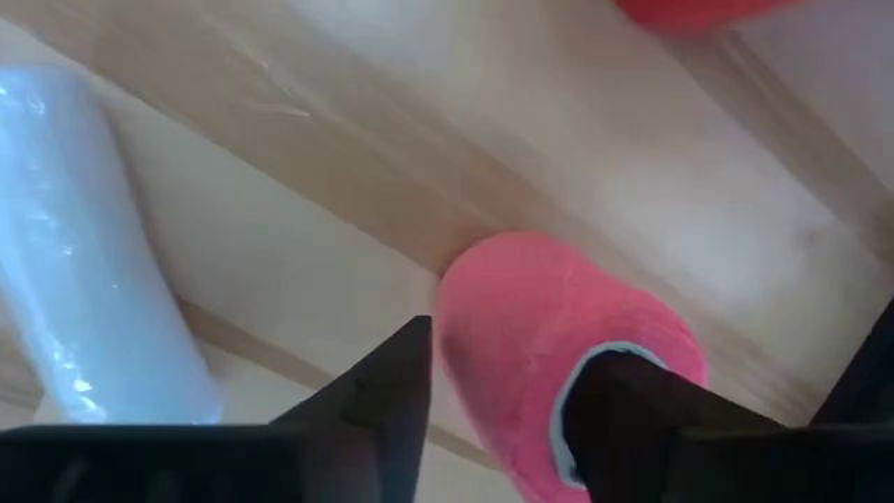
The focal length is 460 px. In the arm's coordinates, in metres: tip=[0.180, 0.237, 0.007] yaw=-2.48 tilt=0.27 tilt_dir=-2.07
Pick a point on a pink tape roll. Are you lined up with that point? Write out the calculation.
Pink tape roll: pixel (559, 322)
Spot straight below the gripper: (494, 331)
Error right in the picture ≈ 0.003 m
Error up in the picture ≈ 0.013 m
Picture right, in the arm's axes = (cos(yaw), sin(yaw)) = (cos(-2.48), sin(-2.48)) = (-0.789, -0.614)
Picture up, in the arm's axes = (-sin(yaw), cos(yaw)) = (0.614, -0.789)
Move = error right · picture right + error up · picture up = 0.003 · (-0.789, -0.614) + 0.013 · (0.614, -0.789) = (0.006, -0.012) m
Goal = tip + move = (0.180, 0.237) + (0.006, -0.012) = (0.186, 0.225) m
Distance to move = √(0.006² + (-0.012)²) = 0.013 m
Lined up (within 0.02 m)? 0.013 < 0.02, so yes
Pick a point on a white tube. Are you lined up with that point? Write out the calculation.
White tube: pixel (98, 266)
Spot straight below the gripper: (494, 331)
Error right in the picture ≈ -0.080 m
Error up in the picture ≈ 0.021 m
Picture right, in the arm's axes = (cos(yaw), sin(yaw)) = (cos(-2.48), sin(-2.48)) = (-0.789, -0.614)
Picture up, in the arm's axes = (-sin(yaw), cos(yaw)) = (0.614, -0.789)
Move = error right · picture right + error up · picture up = -0.080 · (-0.789, -0.614) + 0.021 · (0.614, -0.789) = (0.076, 0.033) m
Goal = tip + move = (0.180, 0.237) + (0.076, 0.033) = (0.256, 0.270) m
Distance to move = √(0.076² + 0.033²) = 0.083 m
Lined up (within 0.02 m)? 0.083 ≥ 0.02, so no
